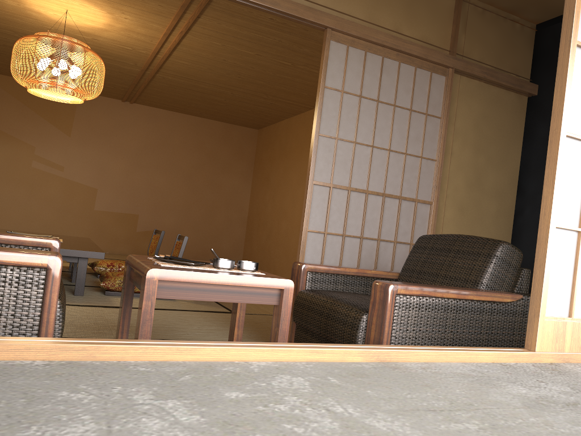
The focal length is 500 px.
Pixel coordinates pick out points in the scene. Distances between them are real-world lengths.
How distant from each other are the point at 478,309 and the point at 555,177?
74 centimetres

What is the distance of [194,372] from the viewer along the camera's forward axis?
3.23 ft

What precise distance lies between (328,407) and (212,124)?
27.4 ft

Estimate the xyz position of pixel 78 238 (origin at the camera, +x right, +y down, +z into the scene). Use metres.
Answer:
(-2.25, 0.11, 5.34)

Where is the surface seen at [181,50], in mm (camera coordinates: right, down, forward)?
(-1177, -1920, 5451)

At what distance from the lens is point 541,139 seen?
407cm

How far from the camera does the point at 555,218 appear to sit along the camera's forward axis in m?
1.54

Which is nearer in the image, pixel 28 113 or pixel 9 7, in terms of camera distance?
pixel 9 7

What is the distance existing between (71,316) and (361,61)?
115 inches

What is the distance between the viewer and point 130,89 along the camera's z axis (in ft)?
24.1

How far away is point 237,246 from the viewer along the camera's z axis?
912cm

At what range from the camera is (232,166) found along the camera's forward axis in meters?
9.02

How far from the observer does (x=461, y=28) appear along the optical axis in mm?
3560

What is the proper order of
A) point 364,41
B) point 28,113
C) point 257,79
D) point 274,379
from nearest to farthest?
point 274,379 < point 364,41 < point 257,79 < point 28,113

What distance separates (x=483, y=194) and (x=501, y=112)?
637mm

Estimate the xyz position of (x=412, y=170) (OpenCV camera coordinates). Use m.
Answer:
(1.13, -0.53, 4.64)

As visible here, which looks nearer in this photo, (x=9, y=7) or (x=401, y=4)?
(x=401, y=4)

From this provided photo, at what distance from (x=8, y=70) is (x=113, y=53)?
241 cm

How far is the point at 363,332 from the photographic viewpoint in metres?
2.00

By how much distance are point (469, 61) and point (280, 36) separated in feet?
6.29

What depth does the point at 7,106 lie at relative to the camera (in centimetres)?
751

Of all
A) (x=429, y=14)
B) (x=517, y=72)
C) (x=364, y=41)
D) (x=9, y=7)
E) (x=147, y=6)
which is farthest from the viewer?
(x=9, y=7)
